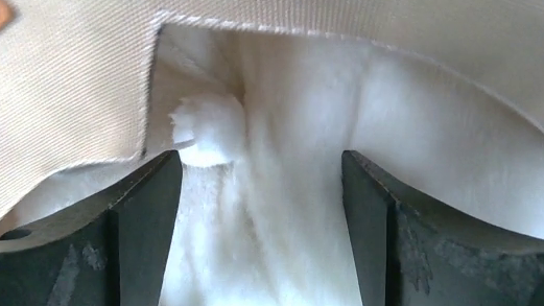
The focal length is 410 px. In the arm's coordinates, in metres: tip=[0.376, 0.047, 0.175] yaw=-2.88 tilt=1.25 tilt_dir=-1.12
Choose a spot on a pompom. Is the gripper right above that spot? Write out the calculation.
Pompom: pixel (208, 128)
Where the gripper would land: (263, 165)
Error right in the picture ≈ -0.015 m
Error up in the picture ≈ 0.013 m
Picture right, in the arm's axes = (cos(yaw), sin(yaw)) = (cos(-2.88), sin(-2.88)) = (-0.966, -0.259)
Picture up, in the arm's axes = (-sin(yaw), cos(yaw)) = (0.259, -0.966)
Move = error right * picture right + error up * picture up = -0.015 * (-0.966, -0.259) + 0.013 * (0.259, -0.966) = (0.018, -0.009) m
Target = tip + move = (0.376, 0.047) + (0.018, -0.009) = (0.394, 0.038) m
Length of the move = sqrt(0.018^2 + (-0.009)^2) = 0.02012 m
Lined up (within 0.02 m)? 0.02012 >= 0.02, so no
